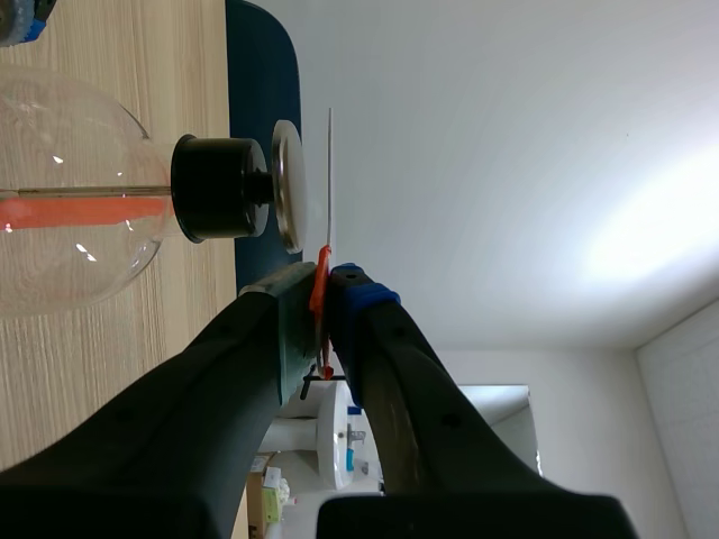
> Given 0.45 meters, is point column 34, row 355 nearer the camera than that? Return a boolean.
True
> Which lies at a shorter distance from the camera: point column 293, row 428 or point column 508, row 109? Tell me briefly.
Closer: point column 508, row 109
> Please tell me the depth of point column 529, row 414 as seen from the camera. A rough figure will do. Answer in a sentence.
That's 2.5 meters.
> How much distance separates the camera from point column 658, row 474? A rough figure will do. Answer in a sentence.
Its depth is about 2.3 meters.
